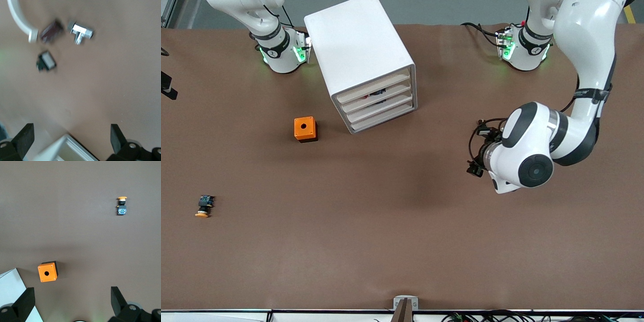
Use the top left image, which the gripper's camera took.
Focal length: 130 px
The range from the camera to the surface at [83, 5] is 10.8 inches.
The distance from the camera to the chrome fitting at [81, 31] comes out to 11.0 inches.
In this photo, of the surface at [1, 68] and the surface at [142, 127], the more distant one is the surface at [1, 68].
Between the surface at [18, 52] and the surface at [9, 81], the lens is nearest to the surface at [18, 52].
